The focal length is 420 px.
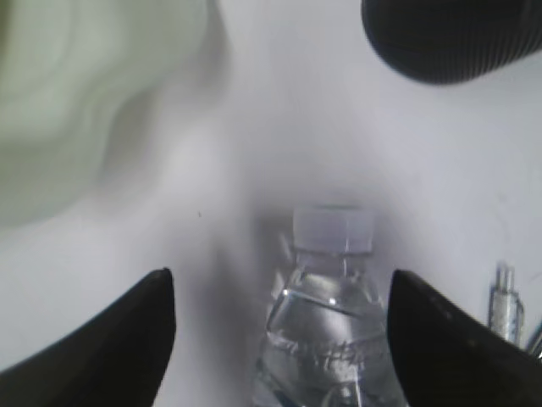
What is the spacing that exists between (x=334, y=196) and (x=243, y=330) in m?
0.08

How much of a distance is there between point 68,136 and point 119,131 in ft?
0.08

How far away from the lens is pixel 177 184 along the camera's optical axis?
19.9 cm

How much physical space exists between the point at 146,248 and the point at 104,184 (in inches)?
1.41

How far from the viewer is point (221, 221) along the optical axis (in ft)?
0.66

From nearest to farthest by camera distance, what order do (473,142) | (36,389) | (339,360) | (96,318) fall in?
(36,389)
(96,318)
(339,360)
(473,142)

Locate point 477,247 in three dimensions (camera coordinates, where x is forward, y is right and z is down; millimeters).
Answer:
(211, 104, 30)

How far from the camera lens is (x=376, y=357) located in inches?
7.60

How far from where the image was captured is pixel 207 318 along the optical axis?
19.8 centimetres

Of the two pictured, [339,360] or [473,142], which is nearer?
[339,360]

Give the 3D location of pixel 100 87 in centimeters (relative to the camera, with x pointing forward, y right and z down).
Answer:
(19.7, -8.0, -4.7)

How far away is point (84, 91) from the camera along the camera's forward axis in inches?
7.71

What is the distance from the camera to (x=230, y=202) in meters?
0.20

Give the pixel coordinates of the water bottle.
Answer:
(326,330)

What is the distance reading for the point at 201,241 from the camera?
19.9 cm

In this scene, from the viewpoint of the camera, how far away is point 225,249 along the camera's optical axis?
20.0 cm

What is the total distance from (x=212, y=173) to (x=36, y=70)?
9.3cm

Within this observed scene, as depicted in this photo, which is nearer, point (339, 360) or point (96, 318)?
point (96, 318)
